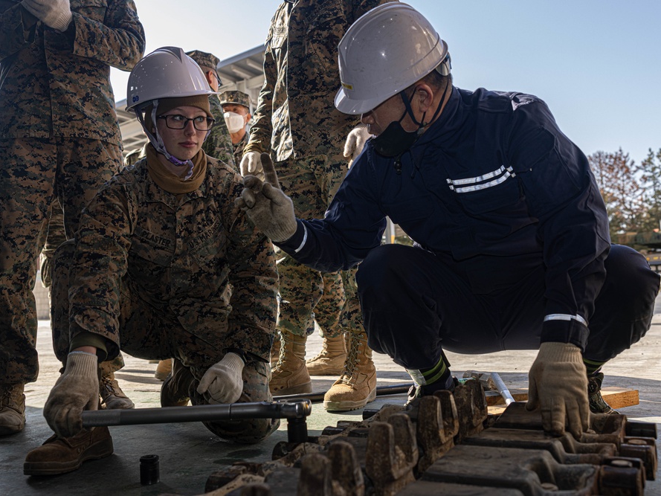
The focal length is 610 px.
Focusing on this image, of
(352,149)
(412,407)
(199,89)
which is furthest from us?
(352,149)

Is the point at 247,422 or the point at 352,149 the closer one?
the point at 247,422

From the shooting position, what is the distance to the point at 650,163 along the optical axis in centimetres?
4596

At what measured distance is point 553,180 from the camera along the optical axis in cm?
179

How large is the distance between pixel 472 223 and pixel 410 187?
0.81 feet

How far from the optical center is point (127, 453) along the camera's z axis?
7.25 ft

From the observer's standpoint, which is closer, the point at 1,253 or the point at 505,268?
the point at 505,268

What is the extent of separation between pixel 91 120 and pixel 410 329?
1.89 m

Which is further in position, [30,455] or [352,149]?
[352,149]

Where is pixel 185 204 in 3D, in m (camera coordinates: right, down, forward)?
(-0.57, -0.17, 2.37)

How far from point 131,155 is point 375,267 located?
11.7ft

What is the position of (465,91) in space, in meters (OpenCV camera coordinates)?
(0.48, -0.56, 2.16)

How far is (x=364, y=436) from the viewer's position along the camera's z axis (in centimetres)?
155

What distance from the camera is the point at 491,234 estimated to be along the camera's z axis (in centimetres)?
204

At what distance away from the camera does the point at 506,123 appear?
1.98 metres

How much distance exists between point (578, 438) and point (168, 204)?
5.38ft

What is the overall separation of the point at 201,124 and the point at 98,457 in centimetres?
134

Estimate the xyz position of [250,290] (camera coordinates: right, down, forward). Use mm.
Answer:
(-298, 157, 2249)

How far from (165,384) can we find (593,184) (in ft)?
6.41

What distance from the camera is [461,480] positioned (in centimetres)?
120

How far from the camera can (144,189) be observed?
7.73 feet

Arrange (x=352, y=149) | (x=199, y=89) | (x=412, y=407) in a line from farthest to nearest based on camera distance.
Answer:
1. (x=352, y=149)
2. (x=199, y=89)
3. (x=412, y=407)

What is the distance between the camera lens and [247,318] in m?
2.20
